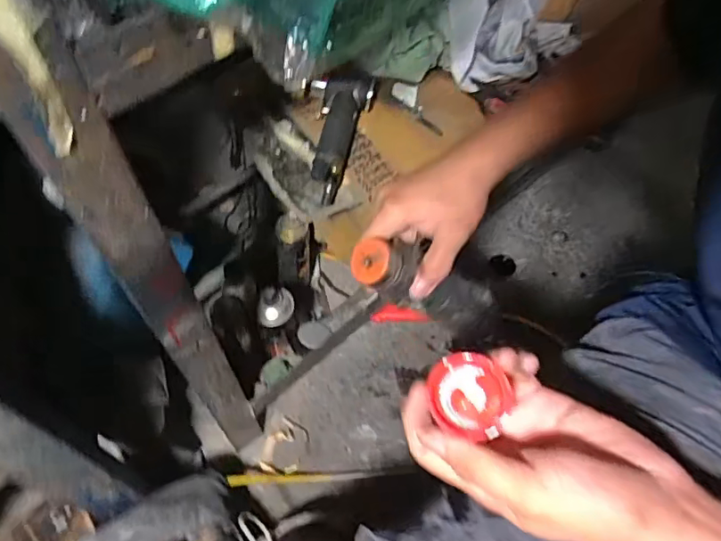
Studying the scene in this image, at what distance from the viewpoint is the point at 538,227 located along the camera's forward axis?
105.0 cm

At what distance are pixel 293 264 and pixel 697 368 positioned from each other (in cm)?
59.3

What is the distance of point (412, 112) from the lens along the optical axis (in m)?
0.701

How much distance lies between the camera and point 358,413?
33.02 inches

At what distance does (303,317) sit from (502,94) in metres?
0.450

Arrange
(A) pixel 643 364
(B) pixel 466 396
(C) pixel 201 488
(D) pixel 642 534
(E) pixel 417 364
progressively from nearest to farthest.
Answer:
(D) pixel 642 534 → (B) pixel 466 396 → (A) pixel 643 364 → (C) pixel 201 488 → (E) pixel 417 364

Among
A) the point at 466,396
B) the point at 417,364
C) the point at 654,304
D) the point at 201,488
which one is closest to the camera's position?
the point at 466,396

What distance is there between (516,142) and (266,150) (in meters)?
0.323

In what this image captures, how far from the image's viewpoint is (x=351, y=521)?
0.705 meters

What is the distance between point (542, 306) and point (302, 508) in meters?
0.518

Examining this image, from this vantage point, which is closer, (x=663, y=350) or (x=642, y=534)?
(x=642, y=534)

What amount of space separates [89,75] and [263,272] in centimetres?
60.5

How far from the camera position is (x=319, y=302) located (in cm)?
95.3

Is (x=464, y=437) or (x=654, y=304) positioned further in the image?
(x=654, y=304)

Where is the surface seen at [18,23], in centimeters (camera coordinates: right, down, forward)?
(-16.2, -11.6, 23.4)

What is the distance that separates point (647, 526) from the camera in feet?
0.881

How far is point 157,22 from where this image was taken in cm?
28.1

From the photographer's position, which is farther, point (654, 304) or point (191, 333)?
point (191, 333)

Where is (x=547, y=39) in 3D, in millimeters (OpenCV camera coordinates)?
(249, -313, 744)

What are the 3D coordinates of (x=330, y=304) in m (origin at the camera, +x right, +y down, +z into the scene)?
(-0.062, 0.064, 1.008)

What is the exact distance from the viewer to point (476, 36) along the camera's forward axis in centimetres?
68.4

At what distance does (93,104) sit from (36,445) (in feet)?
0.901

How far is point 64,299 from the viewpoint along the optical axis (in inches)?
27.02
